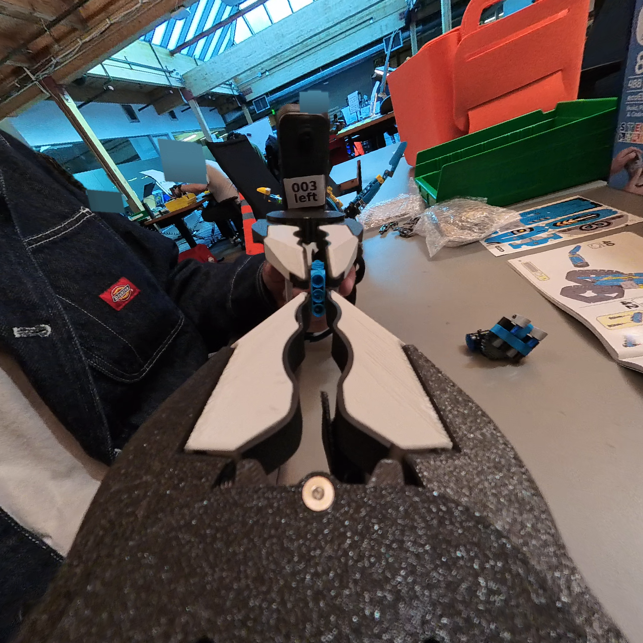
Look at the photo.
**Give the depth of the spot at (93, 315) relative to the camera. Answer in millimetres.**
261 mm, roughly.

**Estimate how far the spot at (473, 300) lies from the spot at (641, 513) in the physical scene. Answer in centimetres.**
Straight line: 21.8 cm.

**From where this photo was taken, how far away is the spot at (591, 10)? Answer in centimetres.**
It's 242.2 cm away.

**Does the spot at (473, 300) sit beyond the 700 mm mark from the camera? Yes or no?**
No

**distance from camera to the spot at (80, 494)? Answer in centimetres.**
Maybe 23.1 cm.

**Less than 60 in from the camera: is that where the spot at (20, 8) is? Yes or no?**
No

